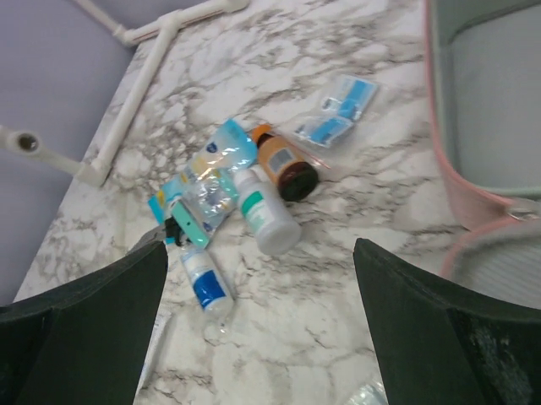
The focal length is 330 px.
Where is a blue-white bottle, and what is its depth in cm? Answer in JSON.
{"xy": [213, 294], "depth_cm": 33.9}
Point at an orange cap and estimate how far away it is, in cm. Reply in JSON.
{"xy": [264, 128], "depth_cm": 38.4}
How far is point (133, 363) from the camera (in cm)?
11.1
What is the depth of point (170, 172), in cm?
51.5
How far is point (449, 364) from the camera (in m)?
0.069
